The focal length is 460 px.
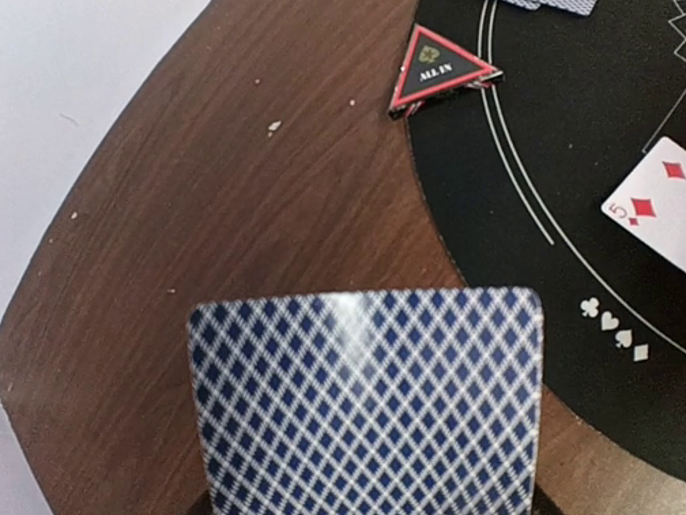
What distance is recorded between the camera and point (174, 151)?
326 millimetres

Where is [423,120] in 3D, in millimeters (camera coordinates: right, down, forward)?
(45, -77, 246)

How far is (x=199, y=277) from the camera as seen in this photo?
0.28 meters

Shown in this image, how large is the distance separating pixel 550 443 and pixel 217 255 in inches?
8.55

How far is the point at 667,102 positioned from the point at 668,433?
16.8 cm

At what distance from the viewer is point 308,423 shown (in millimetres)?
69

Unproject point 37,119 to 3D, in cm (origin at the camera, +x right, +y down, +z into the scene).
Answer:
(-26.7, -11.8, 32.7)

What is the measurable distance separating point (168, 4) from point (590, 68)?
34.8cm

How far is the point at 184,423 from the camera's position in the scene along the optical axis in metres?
0.26

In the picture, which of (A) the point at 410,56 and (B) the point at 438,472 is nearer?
(B) the point at 438,472

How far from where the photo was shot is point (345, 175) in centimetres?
26.0

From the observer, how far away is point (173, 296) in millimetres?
288

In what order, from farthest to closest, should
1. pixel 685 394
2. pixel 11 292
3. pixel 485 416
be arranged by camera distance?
pixel 11 292
pixel 685 394
pixel 485 416

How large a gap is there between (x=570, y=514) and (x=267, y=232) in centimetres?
22.3

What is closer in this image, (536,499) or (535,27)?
(536,499)

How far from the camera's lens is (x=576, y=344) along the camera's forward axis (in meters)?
0.19

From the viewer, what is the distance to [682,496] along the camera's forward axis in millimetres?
148

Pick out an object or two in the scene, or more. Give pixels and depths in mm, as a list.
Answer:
- table [264, 185]: 281 mm
- deck [365, 431]: 69 mm
